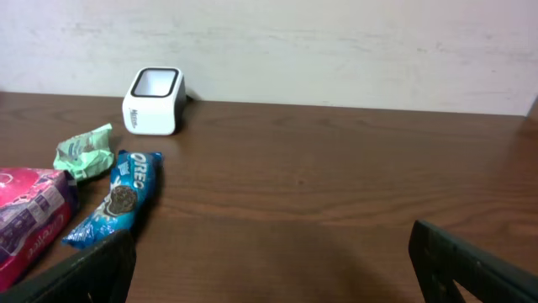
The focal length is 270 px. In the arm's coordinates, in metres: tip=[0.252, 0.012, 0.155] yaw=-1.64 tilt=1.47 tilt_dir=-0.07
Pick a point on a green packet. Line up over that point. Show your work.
Green packet: pixel (85, 156)
Spot straight below the gripper: below the picture
Error right in the picture ~ -0.238 m
Error up in the picture ~ 0.235 m
Picture right, in the arm's axes = (cos(yaw), sin(yaw)) = (cos(-1.64), sin(-1.64)) = (-0.069, -0.998)
Picture up, in the arm's axes = (-sin(yaw), cos(yaw)) = (0.998, -0.069)
Move = error right * picture right + error up * picture up = -0.238 * (-0.069, -0.998) + 0.235 * (0.998, -0.069) = (0.251, 0.221) m
New position = tip + move = (0.252, 0.012) + (0.251, 0.221) = (0.503, 0.233) m
Distance to move = sqrt(0.251**2 + 0.221**2) = 0.334 m
Lined up before moving (within 0.02 m)? 0.334 >= 0.02, so no
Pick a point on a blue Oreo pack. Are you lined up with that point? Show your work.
Blue Oreo pack: pixel (133, 176)
Spot straight below the gripper: below the picture
Error right in the picture ~ -0.152 m
Error up in the picture ~ 0.187 m
Picture right, in the arm's axes = (cos(yaw), sin(yaw)) = (cos(-1.64), sin(-1.64)) = (-0.069, -0.998)
Picture up, in the arm's axes = (-sin(yaw), cos(yaw)) = (0.998, -0.069)
Move = error right * picture right + error up * picture up = -0.152 * (-0.069, -0.998) + 0.187 * (0.998, -0.069) = (0.197, 0.139) m
New position = tip + move = (0.252, 0.012) + (0.197, 0.139) = (0.449, 0.151) m
Distance to move = sqrt(0.197**2 + 0.139**2) = 0.241 m
Lined up (within 0.02 m)? 0.241 >= 0.02, so no
